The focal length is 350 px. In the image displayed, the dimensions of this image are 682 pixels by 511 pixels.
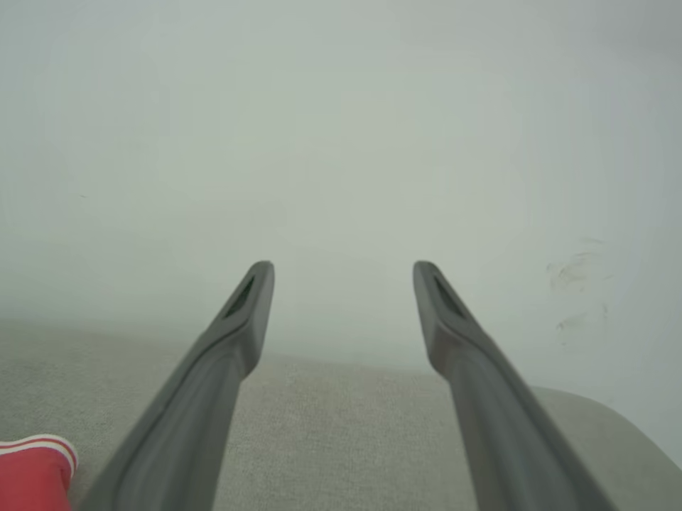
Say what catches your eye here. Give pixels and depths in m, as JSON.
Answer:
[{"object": "pale wall", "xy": [341, 106], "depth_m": 0.526}]

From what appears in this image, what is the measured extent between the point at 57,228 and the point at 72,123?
19.3 centimetres

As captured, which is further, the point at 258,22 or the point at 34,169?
the point at 34,169

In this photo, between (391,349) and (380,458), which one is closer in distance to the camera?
(380,458)

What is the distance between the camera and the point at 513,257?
561mm

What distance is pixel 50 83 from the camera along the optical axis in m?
0.55

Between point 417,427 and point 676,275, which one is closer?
point 417,427

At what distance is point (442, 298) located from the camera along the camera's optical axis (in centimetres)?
9.0

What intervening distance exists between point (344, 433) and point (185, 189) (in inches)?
18.17

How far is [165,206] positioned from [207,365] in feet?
1.94

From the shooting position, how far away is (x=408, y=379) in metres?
0.43

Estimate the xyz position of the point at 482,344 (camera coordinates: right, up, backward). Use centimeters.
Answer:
(3.1, -1.9, -7.5)

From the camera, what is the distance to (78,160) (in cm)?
58.0

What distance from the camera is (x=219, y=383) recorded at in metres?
0.07

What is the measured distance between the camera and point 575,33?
1.559 feet

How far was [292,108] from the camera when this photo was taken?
53.2cm

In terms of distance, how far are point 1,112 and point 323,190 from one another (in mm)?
585

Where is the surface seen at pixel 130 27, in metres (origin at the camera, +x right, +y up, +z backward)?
(-0.330, 0.358, -0.521)
